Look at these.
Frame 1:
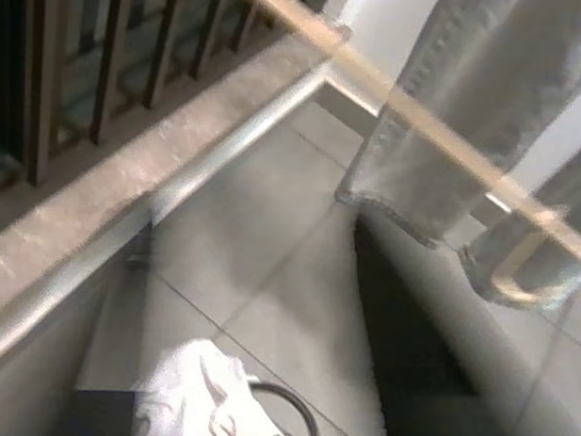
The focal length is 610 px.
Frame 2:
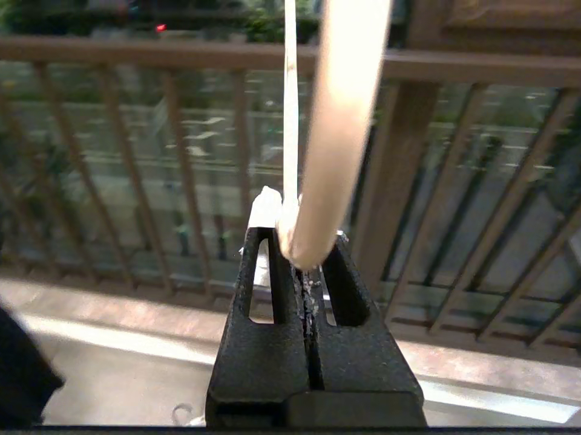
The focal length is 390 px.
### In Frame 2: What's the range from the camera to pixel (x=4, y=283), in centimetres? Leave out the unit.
121

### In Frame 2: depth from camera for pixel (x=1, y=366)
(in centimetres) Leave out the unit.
63

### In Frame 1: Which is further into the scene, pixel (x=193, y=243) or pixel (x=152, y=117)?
pixel (x=193, y=243)

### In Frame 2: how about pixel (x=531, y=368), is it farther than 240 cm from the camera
no

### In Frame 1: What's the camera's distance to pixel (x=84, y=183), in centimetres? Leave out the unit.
93

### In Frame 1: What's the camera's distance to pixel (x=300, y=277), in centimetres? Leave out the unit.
134

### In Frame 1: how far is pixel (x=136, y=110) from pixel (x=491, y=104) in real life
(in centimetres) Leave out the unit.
53

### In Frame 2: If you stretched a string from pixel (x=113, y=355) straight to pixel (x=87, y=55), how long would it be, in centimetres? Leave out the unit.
105

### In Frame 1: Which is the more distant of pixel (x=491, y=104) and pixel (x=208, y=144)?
pixel (x=208, y=144)

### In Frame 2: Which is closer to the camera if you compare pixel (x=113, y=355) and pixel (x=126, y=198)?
pixel (x=126, y=198)

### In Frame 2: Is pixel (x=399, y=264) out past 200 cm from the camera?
no

